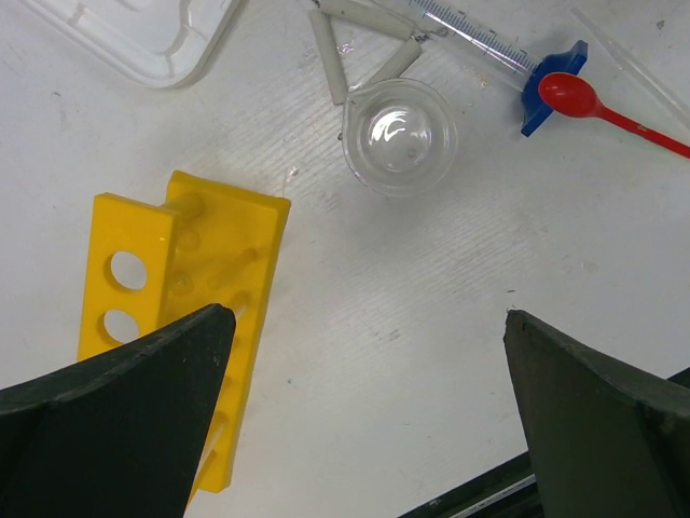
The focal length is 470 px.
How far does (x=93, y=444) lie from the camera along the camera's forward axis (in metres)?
0.08

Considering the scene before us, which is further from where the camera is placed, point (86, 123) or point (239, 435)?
point (239, 435)

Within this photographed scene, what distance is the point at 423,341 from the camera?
0.33 metres

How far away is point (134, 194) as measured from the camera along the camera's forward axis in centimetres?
32.5

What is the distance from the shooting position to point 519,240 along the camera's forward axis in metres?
0.31

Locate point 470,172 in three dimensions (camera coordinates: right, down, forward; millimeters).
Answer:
(82, -56, 299)

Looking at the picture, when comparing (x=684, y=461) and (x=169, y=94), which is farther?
(x=169, y=94)

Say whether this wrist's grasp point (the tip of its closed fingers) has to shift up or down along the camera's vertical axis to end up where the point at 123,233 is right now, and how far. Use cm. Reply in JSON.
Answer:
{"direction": "up", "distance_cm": 3.1}

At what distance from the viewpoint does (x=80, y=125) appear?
0.32m

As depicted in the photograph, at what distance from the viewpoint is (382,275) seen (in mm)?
323

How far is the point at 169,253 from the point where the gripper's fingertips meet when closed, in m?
0.13

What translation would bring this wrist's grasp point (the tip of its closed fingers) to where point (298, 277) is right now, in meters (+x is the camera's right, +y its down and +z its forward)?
(-0.039, -0.006, 0.181)

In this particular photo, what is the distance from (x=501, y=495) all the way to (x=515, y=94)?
30.7 cm

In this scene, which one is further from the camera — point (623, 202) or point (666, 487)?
point (623, 202)

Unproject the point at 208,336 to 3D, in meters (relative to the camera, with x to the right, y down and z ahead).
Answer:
(-0.038, 0.022, 0.134)

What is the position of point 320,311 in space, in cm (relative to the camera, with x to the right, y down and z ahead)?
(-1.6, 3.7, 33.5)

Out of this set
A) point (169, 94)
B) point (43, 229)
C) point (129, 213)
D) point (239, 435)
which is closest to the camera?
point (129, 213)

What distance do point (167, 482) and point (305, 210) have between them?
22.4 cm

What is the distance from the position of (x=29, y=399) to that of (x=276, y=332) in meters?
0.27

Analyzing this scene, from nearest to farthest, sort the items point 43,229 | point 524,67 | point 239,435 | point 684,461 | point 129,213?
point 684,461 → point 129,213 → point 524,67 → point 43,229 → point 239,435

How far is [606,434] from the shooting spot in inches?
3.04

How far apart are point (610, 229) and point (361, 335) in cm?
18.6

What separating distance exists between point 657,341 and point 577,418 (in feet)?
0.95

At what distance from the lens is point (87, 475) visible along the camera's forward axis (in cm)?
8.1

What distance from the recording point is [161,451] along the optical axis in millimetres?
107

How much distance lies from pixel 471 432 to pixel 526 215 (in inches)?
6.70

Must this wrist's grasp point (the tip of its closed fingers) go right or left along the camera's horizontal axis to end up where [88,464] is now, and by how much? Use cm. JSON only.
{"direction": "left", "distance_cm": 5.0}
